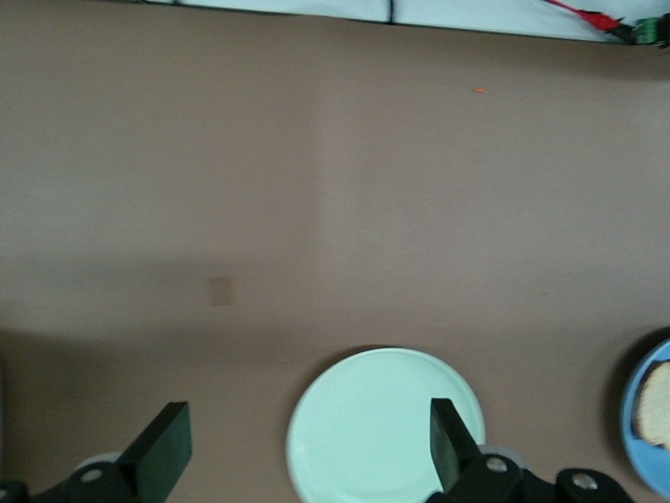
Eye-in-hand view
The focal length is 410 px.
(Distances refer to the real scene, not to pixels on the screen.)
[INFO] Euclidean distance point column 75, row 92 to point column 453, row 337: 46.0 centimetres
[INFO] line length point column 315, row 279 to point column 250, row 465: 20.8 centimetres
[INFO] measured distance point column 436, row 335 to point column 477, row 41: 31.7 centimetres
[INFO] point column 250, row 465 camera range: 42.4 centimetres
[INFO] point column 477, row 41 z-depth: 43.0 centimetres
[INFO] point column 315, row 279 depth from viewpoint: 42.2 centimetres
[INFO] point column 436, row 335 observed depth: 43.4 centimetres
